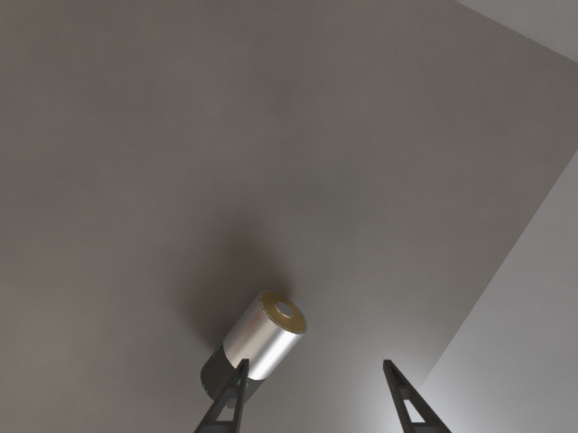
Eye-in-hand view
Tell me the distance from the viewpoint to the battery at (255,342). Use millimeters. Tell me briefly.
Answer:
Depth: 194 millimeters.
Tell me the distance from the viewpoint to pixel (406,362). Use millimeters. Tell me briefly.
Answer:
Depth: 238 millimeters.
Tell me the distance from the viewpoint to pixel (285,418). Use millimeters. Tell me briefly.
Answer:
Depth: 252 millimeters.
